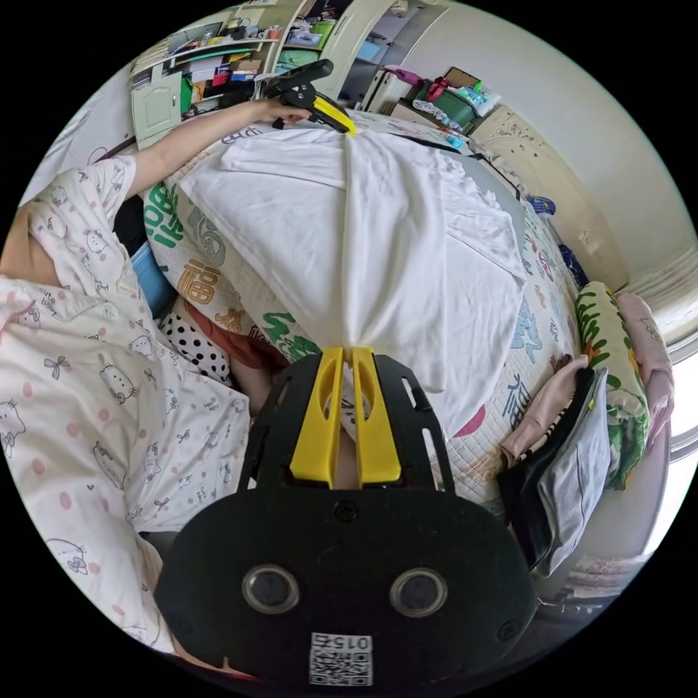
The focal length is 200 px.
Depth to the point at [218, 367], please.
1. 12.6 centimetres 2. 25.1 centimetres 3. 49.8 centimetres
3
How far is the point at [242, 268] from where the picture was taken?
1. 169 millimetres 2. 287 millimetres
2
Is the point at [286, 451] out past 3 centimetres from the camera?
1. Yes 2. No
1
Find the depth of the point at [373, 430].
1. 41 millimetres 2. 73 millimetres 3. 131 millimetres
2
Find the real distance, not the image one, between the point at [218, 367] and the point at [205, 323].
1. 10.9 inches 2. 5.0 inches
2
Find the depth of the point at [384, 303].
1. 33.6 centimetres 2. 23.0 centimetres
2
